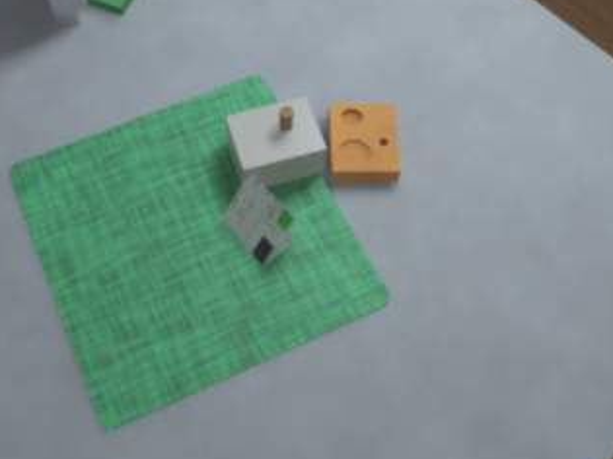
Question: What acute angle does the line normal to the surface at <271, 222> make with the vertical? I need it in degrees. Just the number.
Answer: 55

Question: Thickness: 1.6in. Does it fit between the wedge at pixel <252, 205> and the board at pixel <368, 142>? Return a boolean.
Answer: true

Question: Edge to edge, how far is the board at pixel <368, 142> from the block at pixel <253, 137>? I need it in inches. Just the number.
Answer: 0.2

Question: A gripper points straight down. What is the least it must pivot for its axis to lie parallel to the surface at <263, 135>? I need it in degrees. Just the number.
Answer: 90

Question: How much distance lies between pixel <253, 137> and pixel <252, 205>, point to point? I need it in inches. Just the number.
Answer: 2.4

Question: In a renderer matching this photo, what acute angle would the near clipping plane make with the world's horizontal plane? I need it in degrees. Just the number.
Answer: 27

